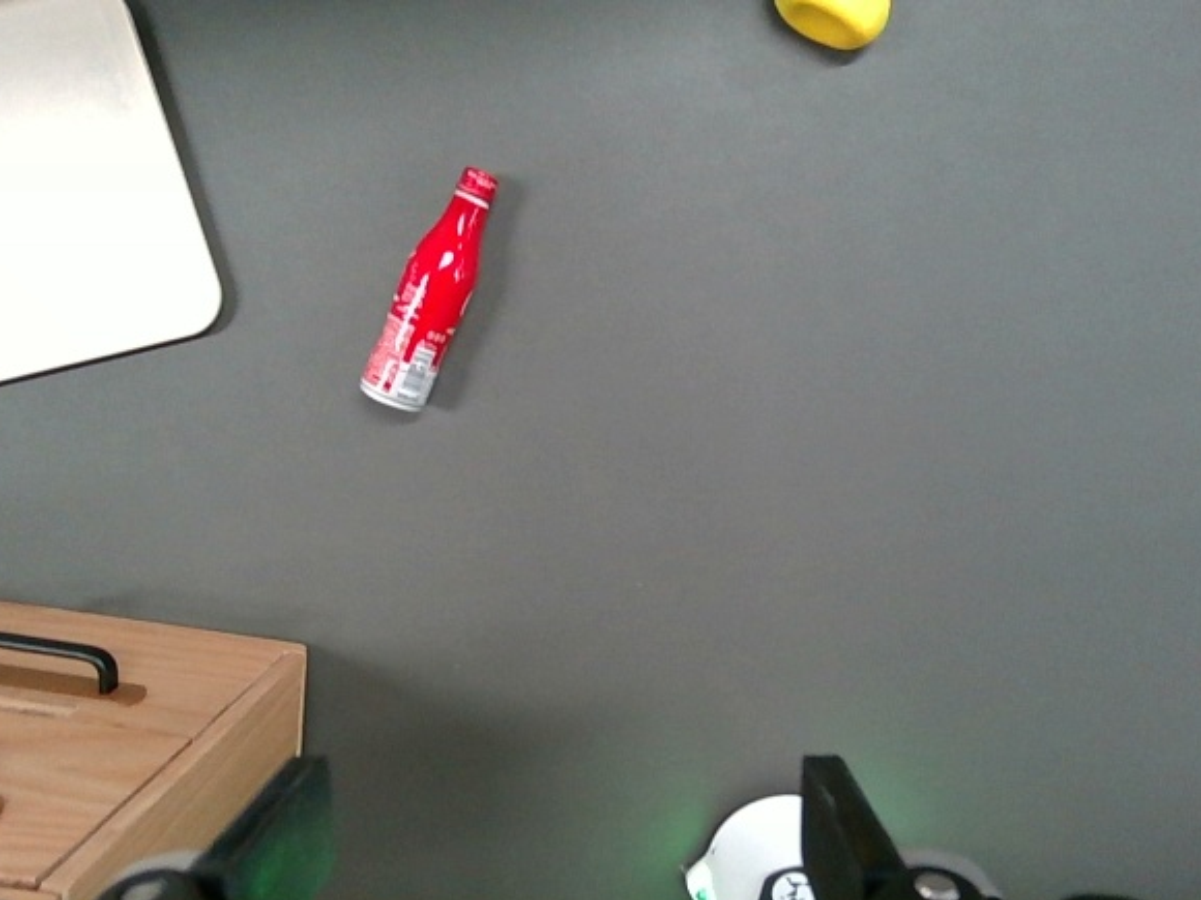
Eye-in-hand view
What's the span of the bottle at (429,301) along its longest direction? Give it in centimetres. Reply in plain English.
around 18.6 cm

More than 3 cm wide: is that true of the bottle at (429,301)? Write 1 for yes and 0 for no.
1

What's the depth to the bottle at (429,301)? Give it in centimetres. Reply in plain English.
The depth is 59.1 cm.

